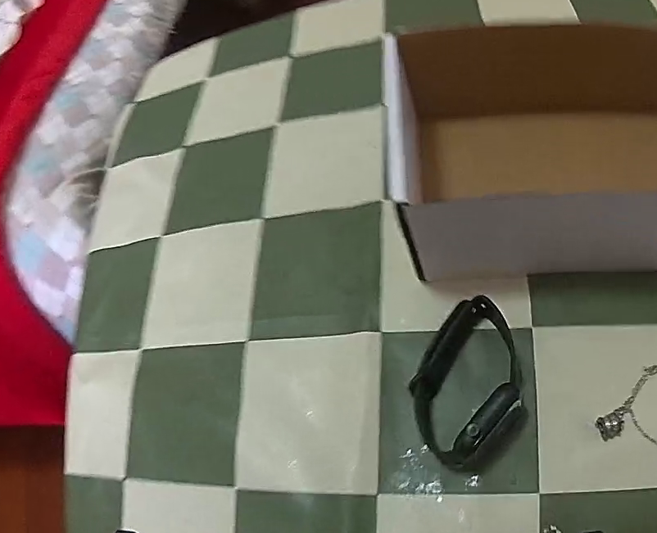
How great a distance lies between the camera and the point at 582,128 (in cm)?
27.1

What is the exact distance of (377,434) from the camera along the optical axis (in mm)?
225

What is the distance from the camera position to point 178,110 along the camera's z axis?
39.1cm

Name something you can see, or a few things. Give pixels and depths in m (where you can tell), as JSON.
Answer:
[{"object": "checkered table", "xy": [271, 324], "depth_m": 0.270}, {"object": "cardboard box", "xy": [566, 234], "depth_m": 0.204}, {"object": "black watch", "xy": [468, 398]}]

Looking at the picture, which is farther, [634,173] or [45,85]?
[45,85]

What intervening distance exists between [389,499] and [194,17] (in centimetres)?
149.5

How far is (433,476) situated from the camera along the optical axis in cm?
20.8

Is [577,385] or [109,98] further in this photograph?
[109,98]

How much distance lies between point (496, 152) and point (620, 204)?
0.108 metres

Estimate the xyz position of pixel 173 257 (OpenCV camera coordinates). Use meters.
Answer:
(-0.100, -0.009, 0.315)

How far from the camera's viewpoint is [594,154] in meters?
0.261

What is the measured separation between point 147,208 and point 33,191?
0.441 feet

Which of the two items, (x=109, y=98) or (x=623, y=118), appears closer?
(x=623, y=118)

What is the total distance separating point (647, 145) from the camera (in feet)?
0.834

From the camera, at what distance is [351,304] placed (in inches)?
10.29

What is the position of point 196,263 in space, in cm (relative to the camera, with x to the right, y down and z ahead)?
(-8.2, -0.4, 30.7)

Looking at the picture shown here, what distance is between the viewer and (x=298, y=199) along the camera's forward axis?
0.305m

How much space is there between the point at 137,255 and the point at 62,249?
0.098 metres
